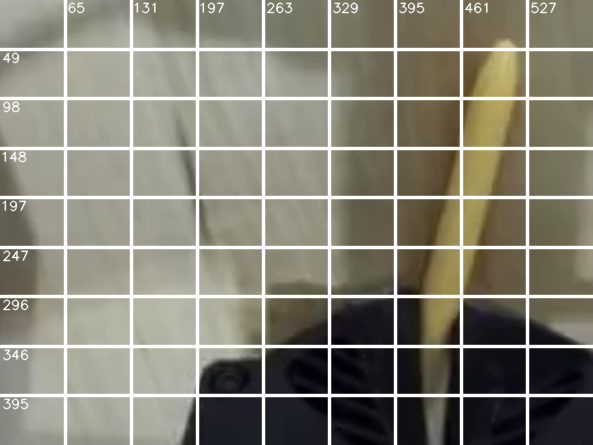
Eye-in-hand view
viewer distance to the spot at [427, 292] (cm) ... 19.0
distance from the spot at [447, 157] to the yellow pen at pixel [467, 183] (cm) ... 1.0
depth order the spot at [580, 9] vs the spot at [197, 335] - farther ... spot at [197, 335]
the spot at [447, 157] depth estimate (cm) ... 19.2
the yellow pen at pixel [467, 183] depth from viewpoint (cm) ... 19.7
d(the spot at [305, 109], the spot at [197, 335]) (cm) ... 6.3
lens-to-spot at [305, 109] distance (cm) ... 19.1
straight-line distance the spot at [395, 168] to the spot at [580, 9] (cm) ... 5.5
